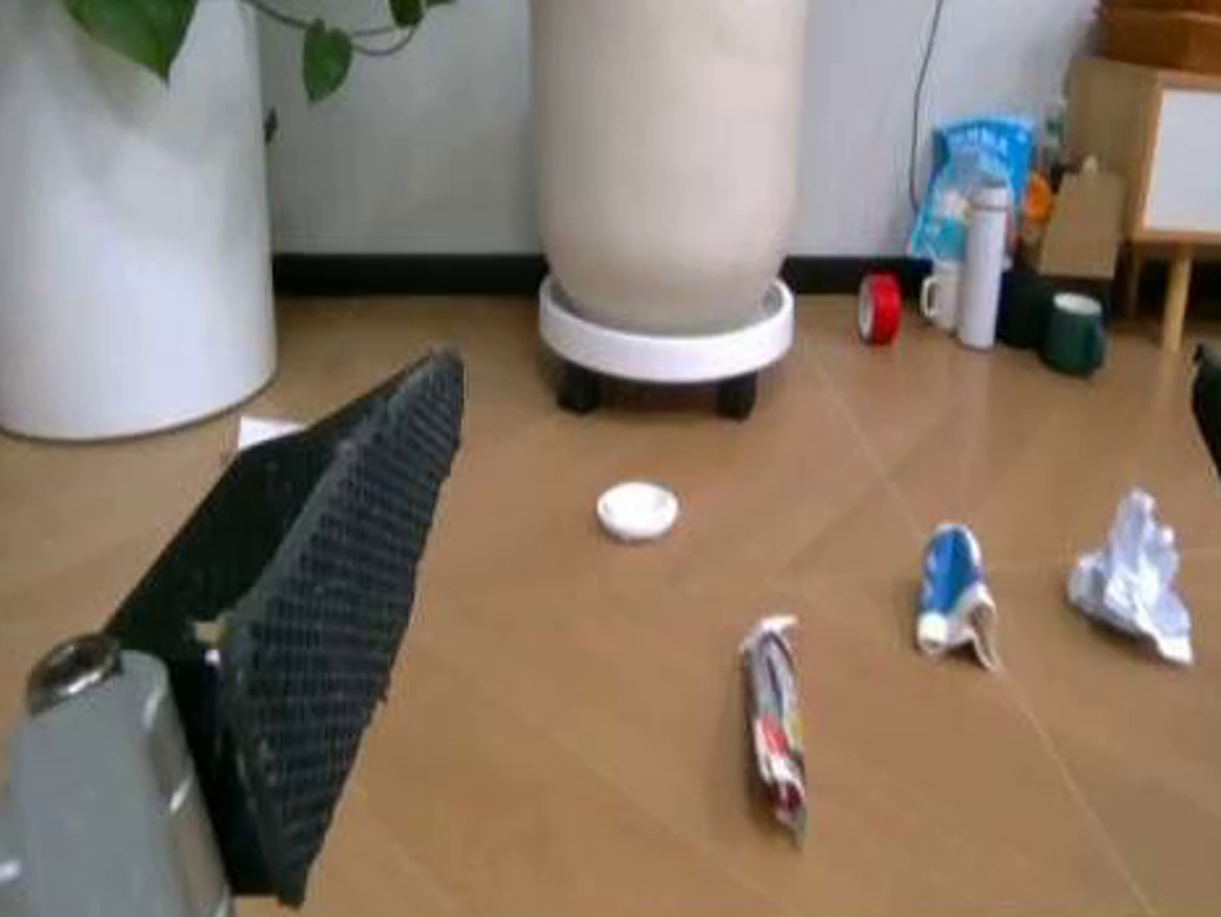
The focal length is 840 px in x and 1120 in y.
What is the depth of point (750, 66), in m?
1.11
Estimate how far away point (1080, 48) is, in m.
1.74
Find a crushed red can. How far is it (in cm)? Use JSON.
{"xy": [771, 672], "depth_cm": 73.6}
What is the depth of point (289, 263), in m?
1.56
